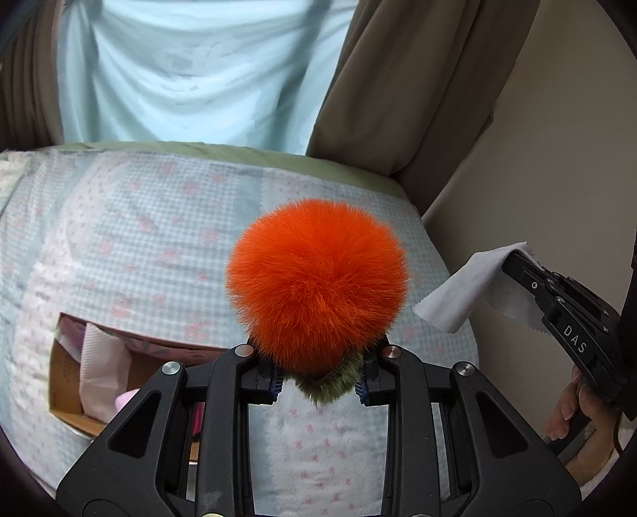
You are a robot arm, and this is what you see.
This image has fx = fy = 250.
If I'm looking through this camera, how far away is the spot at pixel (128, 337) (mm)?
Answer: Roughly 258 mm.
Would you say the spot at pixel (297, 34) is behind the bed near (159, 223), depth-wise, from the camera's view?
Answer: Yes.
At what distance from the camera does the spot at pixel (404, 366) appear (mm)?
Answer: Somewhere near 71 mm.
